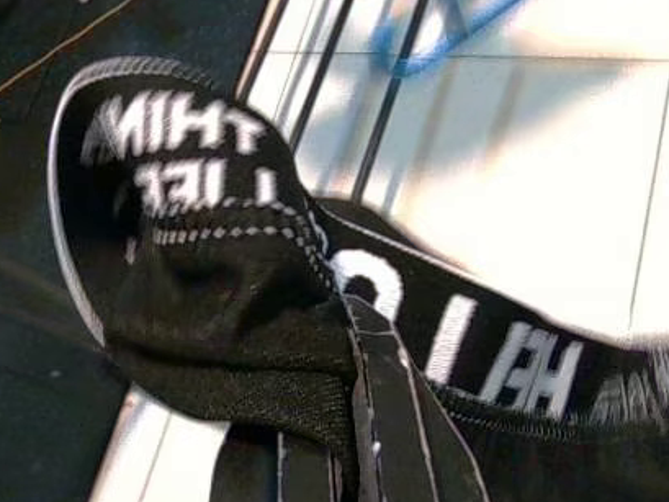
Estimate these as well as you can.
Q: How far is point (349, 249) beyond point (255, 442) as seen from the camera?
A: around 0.05 m
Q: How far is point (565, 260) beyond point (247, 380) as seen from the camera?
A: around 0.76 m
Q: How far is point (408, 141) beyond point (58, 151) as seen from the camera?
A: around 0.87 m
